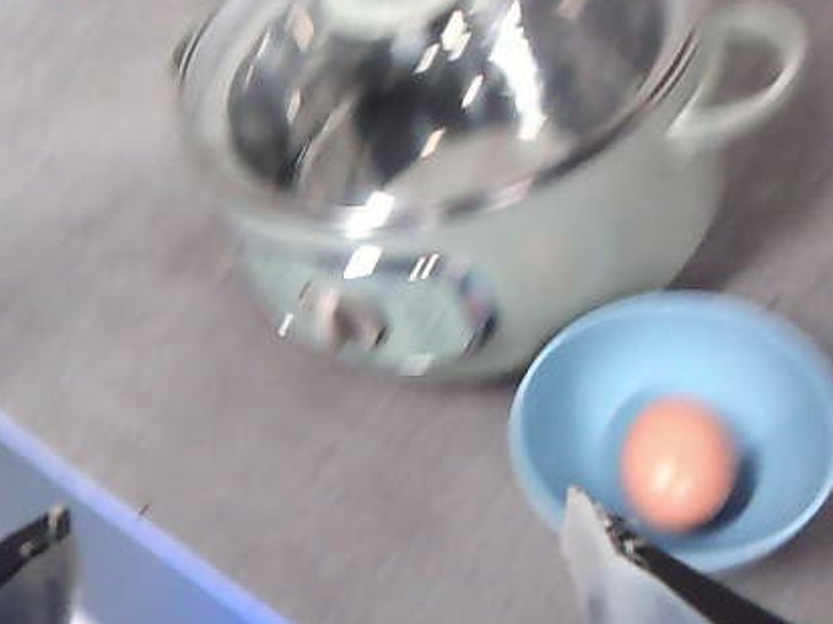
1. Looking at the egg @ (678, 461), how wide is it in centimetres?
4 cm
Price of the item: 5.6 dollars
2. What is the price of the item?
5.6 dollars
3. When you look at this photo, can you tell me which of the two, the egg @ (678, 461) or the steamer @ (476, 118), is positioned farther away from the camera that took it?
the steamer
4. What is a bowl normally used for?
It is normally used to hold food or small items.
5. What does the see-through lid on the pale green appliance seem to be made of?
Clear plastic or glass
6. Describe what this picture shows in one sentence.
A robot gripper is near a blue bowl holding a brownish-orange egg, beside a pale green cooker with a clear lid on a grey surface.
